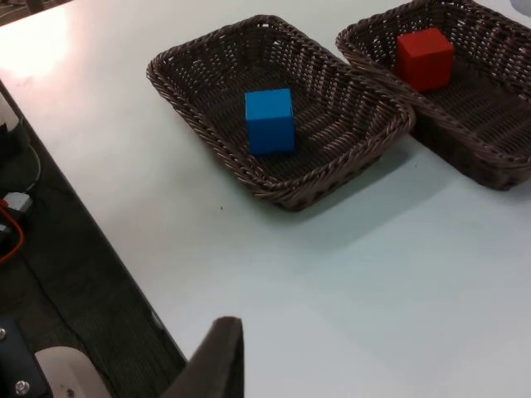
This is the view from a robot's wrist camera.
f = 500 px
90 millimetres of clearance, enough for the blue cube at 270,122? Reply YES or NO.
Answer: YES
In the real world, how wide is the red cube at 425,58? Tell me briefly.
Answer: 62 millimetres wide.
